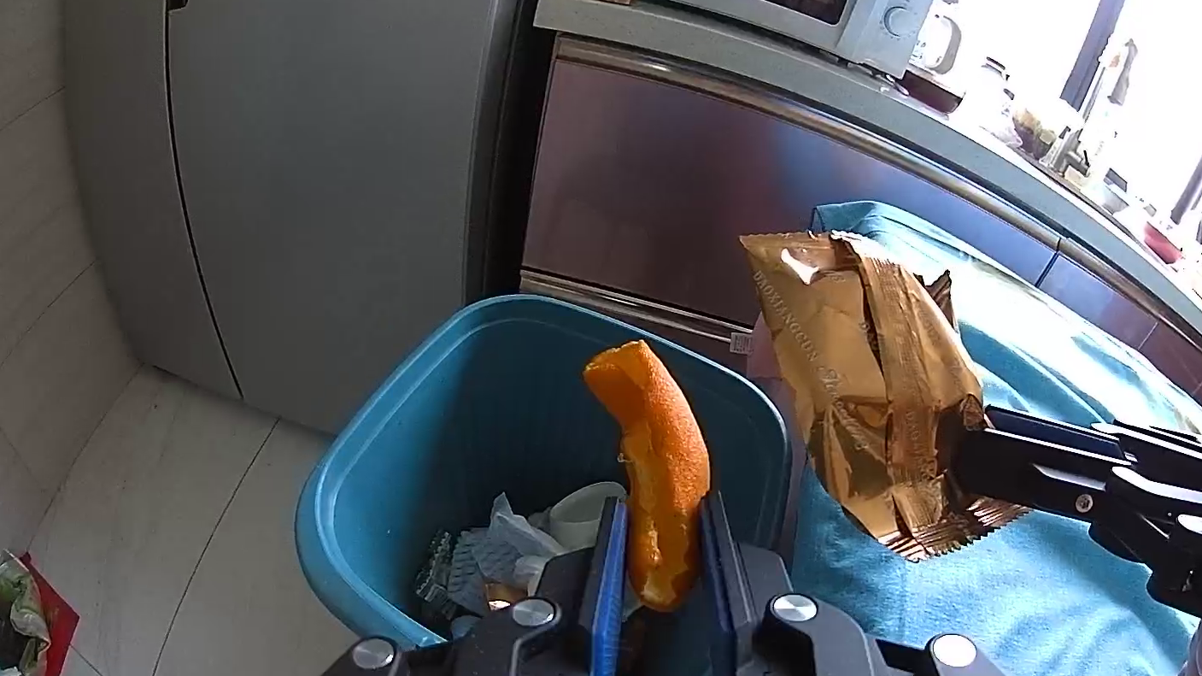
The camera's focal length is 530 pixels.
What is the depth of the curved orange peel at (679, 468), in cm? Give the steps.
Actual size ≈ 2.0 cm
Endpoints: (627, 481), (709, 462)
Apparent size = sqrt((709 - 627)^2 + (481 - 462)^2) = 84 px
Depth = focal length * actual size / apparent size = 530 * 2.0 / 84 = 12.6 cm
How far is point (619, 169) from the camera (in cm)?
60.2
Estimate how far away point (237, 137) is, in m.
0.469
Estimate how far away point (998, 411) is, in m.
0.142
